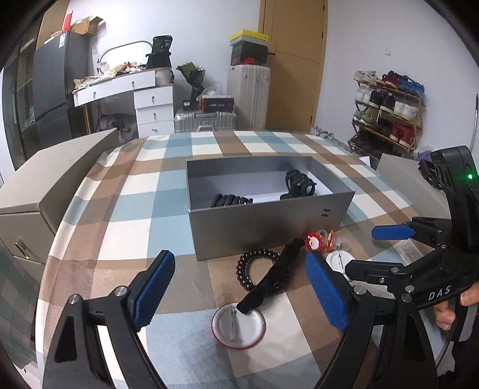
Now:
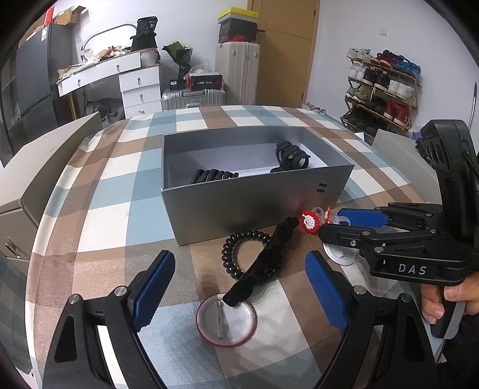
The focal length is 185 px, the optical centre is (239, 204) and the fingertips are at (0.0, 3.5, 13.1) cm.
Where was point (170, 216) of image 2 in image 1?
[193, 235]
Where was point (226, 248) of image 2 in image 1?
[240, 264]
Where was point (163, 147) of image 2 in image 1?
[187, 172]
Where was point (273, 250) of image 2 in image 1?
[281, 266]
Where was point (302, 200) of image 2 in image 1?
[308, 223]
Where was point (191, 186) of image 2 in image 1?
[213, 210]
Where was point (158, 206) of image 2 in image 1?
[178, 224]
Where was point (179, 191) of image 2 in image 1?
[202, 213]
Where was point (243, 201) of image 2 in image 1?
[256, 224]
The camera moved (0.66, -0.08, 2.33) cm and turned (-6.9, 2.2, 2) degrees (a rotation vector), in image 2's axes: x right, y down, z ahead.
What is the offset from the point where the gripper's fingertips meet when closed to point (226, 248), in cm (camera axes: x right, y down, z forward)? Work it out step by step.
In image 1: (240, 264)
Lens distortion: small
With the camera's turn undone = (240, 264) rotated by (6.9, -2.2, -2) degrees = (235, 240)
Parallax in x = 235 - 226 = 9 px, too small to triangulate
Estimated depth ≈ 15.2 cm
Right of the camera ≈ -1.2 cm
Down from the camera ≈ 3.7 cm
Offset = (right, down, depth) - fingertips = (-1.2, 3.7, 15.2) - (0.0, 3.5, 13.1) = (-1.2, 0.2, 2.1) cm
Between the fingers? no
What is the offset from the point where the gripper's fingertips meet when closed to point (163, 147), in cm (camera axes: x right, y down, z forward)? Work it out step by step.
In image 1: (187, 172)
Lens distortion: too large to triangulate
Estimated depth ≈ 15.6 cm
Right of the camera ≈ -7.1 cm
Down from the camera ≈ -5.4 cm
Offset = (right, down, depth) - fingertips = (-7.1, -5.4, 15.6) - (0.0, 3.5, 13.1) = (-7.1, -8.9, 2.5) cm
Between the fingers? no
